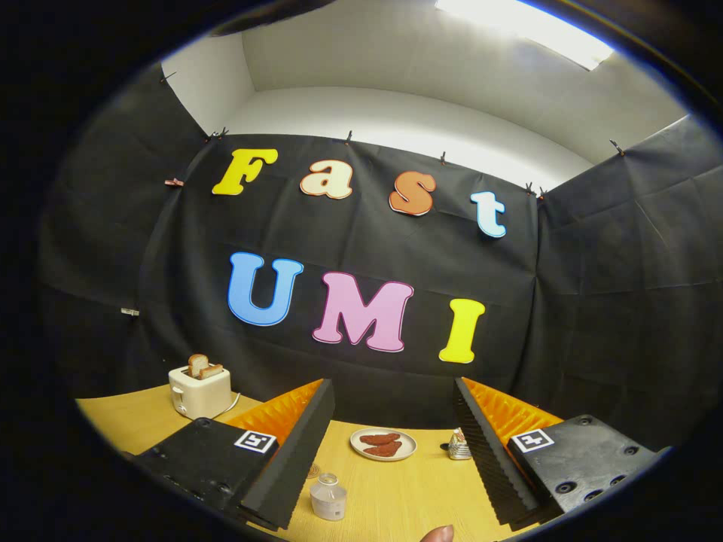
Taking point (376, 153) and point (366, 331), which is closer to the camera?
point (366, 331)

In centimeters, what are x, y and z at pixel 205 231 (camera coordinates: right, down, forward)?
(-74.5, -21.7, 98.5)

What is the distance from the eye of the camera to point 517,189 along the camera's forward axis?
1066 millimetres

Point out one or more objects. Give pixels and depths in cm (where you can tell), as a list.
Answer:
- white plate (382, 445): 55.6 cm
- small pale bottle (328, 497)
- wooden table (400, 497)
- cream toaster (199, 391)

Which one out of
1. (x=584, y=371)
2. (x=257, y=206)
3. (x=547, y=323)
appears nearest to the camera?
(x=584, y=371)

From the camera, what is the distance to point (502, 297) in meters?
0.898

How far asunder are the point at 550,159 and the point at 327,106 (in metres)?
1.906

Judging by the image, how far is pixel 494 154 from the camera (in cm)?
140.0

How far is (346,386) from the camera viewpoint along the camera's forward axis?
825mm

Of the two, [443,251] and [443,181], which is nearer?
[443,251]

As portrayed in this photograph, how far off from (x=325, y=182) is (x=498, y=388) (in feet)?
4.164

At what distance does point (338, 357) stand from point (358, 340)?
0.103m

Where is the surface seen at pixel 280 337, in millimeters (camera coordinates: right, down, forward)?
(-314, 282, 873)

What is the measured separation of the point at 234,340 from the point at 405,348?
68.0 centimetres

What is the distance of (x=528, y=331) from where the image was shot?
85.2 cm

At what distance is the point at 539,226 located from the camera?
1.005m

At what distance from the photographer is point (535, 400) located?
662mm

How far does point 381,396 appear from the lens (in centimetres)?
81.3
